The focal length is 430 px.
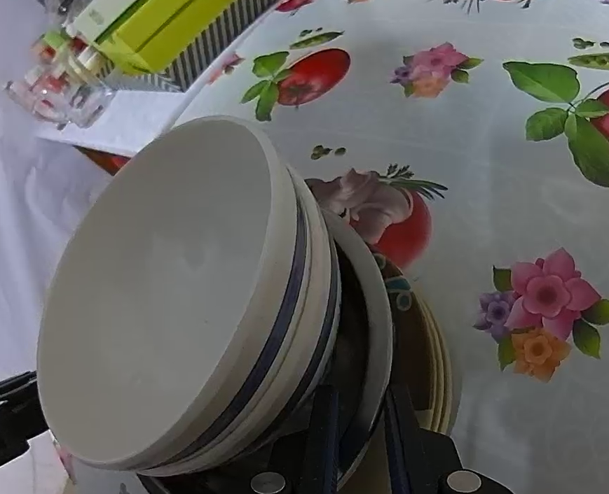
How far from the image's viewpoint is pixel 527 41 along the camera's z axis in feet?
0.762

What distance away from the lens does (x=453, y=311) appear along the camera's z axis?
17.7 cm

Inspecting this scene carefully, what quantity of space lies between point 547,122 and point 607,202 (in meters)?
0.059

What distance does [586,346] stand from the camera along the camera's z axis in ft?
0.457

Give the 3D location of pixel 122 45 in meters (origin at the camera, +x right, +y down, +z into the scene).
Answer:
(-0.218, -0.239, 0.438)

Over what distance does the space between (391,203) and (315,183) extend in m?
0.056

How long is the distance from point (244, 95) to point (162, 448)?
33.2 centimetres

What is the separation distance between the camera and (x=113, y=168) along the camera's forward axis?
1039mm

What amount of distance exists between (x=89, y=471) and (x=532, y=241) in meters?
0.319

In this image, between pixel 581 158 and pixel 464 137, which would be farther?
pixel 464 137

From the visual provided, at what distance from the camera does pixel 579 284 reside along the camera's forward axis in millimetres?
152

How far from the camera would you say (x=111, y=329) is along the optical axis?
151 millimetres

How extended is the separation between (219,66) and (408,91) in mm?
264

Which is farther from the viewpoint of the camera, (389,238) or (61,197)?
(61,197)

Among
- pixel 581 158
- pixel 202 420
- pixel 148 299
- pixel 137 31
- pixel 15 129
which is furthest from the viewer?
pixel 15 129

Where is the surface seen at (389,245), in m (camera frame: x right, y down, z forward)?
(0.042, -0.001, 0.212)

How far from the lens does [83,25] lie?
1.315 ft

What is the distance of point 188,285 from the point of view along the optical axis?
15.5 centimetres

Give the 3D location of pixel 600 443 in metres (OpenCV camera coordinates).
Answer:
(0.108, 0.071, 0.119)

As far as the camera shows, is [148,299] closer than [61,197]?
Yes

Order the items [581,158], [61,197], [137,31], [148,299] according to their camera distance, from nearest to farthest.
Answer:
1. [148,299]
2. [581,158]
3. [137,31]
4. [61,197]

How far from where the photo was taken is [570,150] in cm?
18.2

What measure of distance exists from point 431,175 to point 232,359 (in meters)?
0.166
